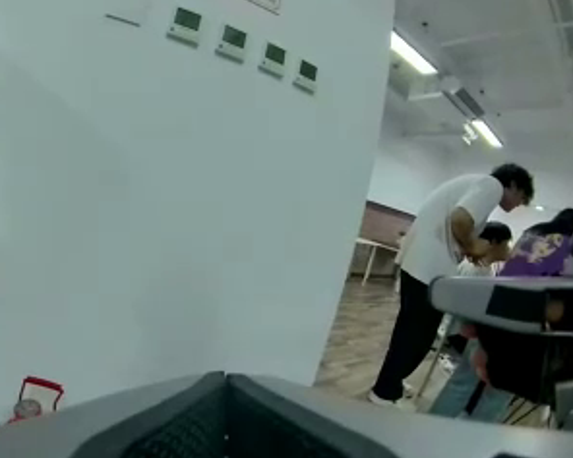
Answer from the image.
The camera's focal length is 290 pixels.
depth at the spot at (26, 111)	46.2cm
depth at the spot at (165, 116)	66.7cm
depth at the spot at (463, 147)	628.3cm
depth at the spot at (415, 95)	448.4cm
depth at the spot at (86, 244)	60.5cm
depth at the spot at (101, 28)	52.3cm
